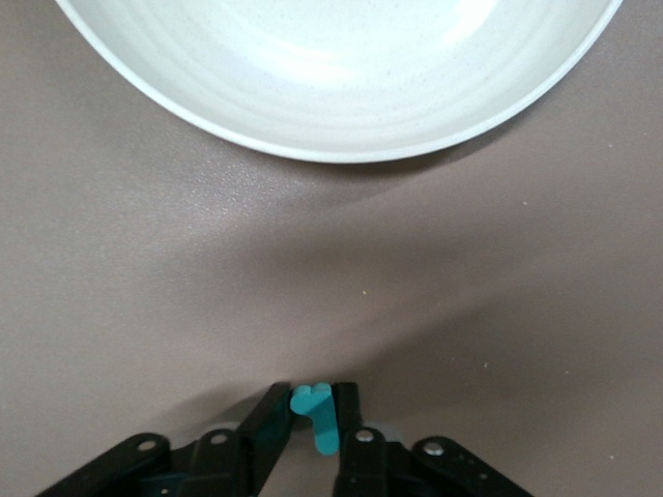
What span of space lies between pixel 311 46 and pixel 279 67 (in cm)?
1.4

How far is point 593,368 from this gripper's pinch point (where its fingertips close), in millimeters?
118

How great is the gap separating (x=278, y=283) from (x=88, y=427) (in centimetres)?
9.2

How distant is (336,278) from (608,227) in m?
0.112

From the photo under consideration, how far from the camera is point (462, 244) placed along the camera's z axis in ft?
0.517

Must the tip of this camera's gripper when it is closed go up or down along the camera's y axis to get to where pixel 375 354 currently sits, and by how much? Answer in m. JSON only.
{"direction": "up", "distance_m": 0.022}

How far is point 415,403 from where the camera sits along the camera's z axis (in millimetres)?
161

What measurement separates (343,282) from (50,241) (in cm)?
11.0

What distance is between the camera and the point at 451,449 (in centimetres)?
10.8

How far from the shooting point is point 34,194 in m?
0.146

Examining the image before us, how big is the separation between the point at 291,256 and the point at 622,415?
15.3cm

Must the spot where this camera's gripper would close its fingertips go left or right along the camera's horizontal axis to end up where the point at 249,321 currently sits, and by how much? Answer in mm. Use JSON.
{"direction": "left", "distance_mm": 23}

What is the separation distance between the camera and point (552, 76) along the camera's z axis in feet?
0.414

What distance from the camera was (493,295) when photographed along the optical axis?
0.160 meters

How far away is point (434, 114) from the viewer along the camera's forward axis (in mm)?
143

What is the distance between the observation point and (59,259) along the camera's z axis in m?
0.148

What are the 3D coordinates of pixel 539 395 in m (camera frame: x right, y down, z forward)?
(0.084, 0.059, 0.164)

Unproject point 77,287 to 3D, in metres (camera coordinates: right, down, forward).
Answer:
(-0.097, 0.013, 0.149)

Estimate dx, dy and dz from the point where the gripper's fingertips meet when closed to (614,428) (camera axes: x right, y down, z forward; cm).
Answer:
(12.8, 1.1, 0.3)

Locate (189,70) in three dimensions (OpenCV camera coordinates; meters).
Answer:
(-0.049, -0.061, 0.134)

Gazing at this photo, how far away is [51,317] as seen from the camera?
0.149 meters

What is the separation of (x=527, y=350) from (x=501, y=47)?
0.117m
